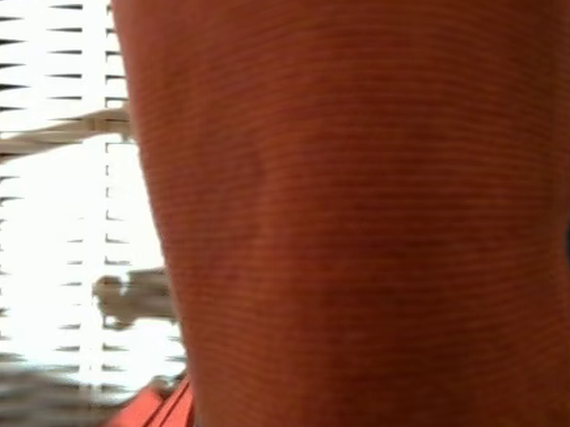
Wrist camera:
[request] Depth order question: does pixel (399,413) come after pixel (66,425) going away from the camera? Reply YES or NO.
[reply] NO.
[request] Could you estimate how far pixel (96,70) is from the camera?
[reply] The depth is 0.120m.
[request] Pixel (260,111) is less than 0.03m from camera, true? Reply YES or NO.
[reply] NO.
[request] In three-dimensional space, how far apart are pixel (455,59) and pixel (96,70)?
[reply] Estimated: 0.099m.
